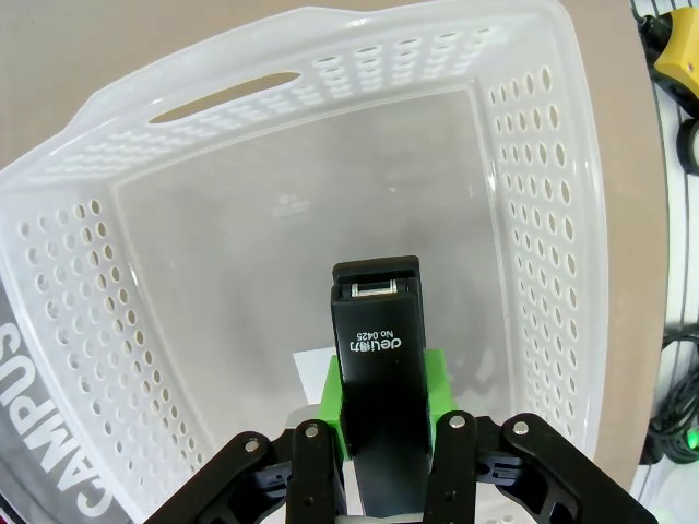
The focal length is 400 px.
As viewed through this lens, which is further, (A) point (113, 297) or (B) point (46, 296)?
(A) point (113, 297)

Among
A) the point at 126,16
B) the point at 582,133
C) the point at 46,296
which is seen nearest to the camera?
the point at 582,133

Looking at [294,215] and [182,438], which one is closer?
[294,215]

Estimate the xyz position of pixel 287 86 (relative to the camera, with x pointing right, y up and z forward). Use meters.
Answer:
(-0.021, 0.061, 0.123)

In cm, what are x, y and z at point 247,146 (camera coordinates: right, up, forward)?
(-4.6, 5.4, 16.9)

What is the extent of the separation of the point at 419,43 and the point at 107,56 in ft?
0.541

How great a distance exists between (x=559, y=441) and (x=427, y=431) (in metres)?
0.045

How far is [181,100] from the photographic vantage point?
0.343 feet

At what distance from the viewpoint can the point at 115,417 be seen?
15.8 centimetres

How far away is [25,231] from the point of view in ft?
0.409

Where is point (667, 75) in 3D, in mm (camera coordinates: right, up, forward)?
(277, 167, 234)

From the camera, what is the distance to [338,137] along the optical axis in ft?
0.544

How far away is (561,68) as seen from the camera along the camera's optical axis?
0.298 feet

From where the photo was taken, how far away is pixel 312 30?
90mm

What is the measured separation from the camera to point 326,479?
3.40 inches

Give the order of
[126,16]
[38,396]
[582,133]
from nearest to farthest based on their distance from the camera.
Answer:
1. [582,133]
2. [126,16]
3. [38,396]

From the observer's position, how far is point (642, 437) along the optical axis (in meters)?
0.207

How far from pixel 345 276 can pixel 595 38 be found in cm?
16.8

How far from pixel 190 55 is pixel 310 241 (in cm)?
10.3

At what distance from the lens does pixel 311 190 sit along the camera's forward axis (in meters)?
0.174

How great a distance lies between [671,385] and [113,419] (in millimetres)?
535

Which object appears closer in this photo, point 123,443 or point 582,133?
point 582,133

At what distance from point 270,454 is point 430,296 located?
11.1cm
